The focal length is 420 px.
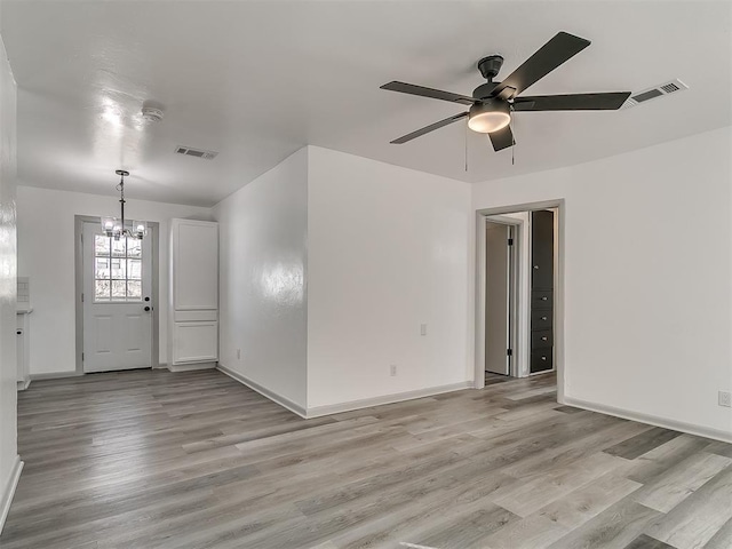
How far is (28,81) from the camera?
2703 millimetres

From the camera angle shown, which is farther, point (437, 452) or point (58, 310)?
point (58, 310)

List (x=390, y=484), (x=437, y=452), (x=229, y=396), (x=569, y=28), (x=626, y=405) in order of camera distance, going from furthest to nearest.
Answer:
(x=229, y=396)
(x=626, y=405)
(x=437, y=452)
(x=390, y=484)
(x=569, y=28)

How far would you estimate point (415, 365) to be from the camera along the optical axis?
15.6 feet

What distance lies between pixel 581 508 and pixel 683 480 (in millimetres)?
895

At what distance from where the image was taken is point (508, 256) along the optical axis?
19.8 feet

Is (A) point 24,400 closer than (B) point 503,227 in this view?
Yes

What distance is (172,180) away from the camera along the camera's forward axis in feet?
17.0

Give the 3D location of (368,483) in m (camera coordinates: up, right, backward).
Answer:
(-1.33, 0.02, -2.65)

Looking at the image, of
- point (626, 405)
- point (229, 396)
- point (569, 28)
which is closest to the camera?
point (569, 28)

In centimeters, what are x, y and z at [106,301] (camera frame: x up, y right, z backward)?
(-40, -382, -616)

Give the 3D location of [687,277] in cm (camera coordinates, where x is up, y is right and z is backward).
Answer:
(-2, 280, -363)

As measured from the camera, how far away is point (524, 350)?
602 centimetres

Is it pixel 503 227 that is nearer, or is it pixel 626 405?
pixel 626 405

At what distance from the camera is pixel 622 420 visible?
3936 millimetres

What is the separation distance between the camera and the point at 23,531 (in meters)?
2.10

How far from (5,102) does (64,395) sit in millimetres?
3663

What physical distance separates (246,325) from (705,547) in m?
4.66

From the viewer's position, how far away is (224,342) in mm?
6172

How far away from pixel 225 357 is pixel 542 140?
16.4ft

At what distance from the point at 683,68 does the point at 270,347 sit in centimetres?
422

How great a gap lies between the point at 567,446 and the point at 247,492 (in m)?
2.43

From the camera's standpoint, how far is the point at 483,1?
1940 millimetres
